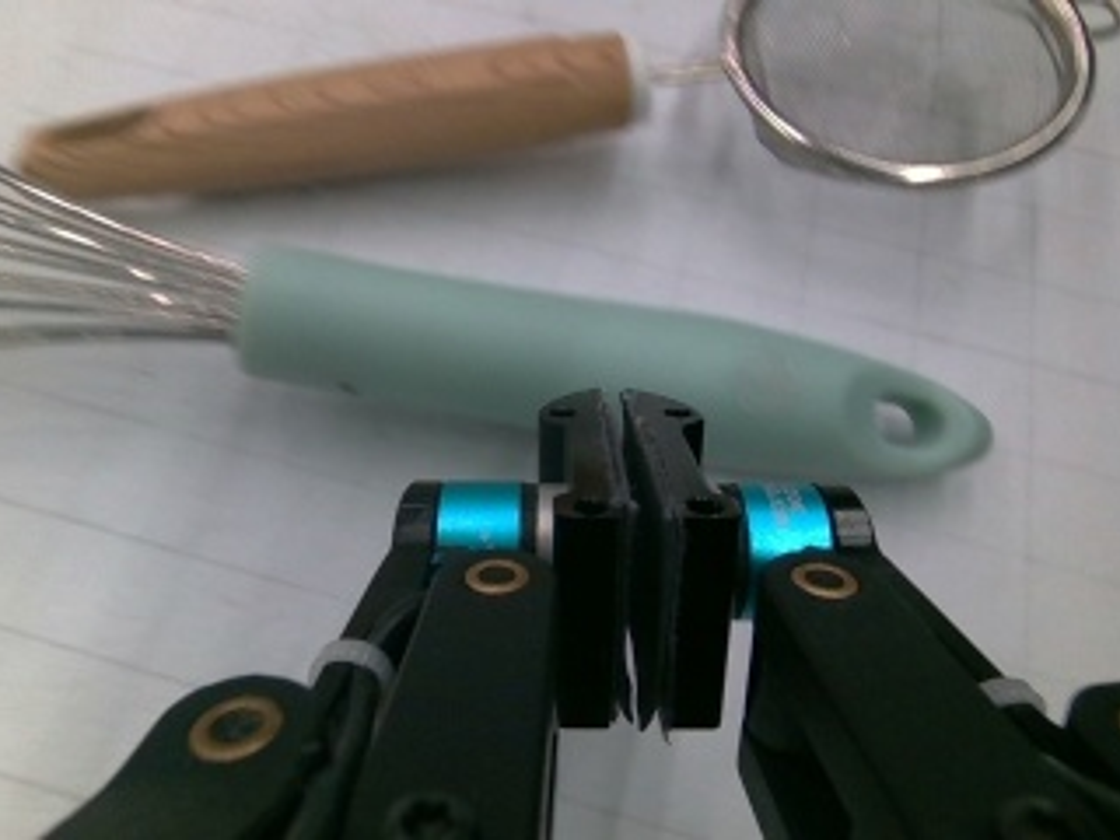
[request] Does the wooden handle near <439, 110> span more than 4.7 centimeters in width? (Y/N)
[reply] N.
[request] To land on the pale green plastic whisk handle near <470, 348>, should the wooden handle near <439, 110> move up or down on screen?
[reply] down
